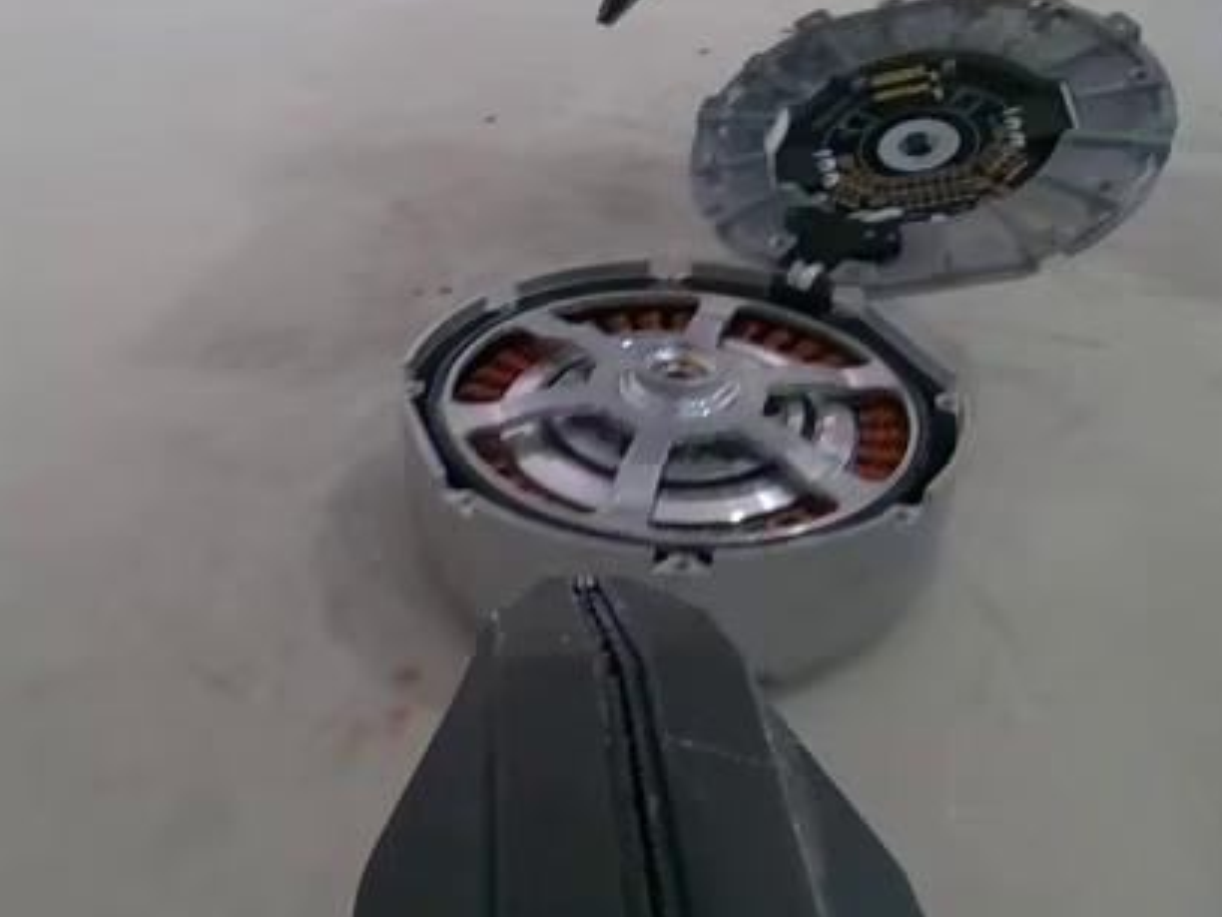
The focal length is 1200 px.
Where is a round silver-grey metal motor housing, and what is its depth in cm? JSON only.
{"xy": [711, 436], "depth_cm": 20.0}
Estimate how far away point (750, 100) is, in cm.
27.1
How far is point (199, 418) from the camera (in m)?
0.26
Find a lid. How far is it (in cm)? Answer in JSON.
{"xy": [965, 136], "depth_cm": 24.9}
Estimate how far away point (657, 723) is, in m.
0.07
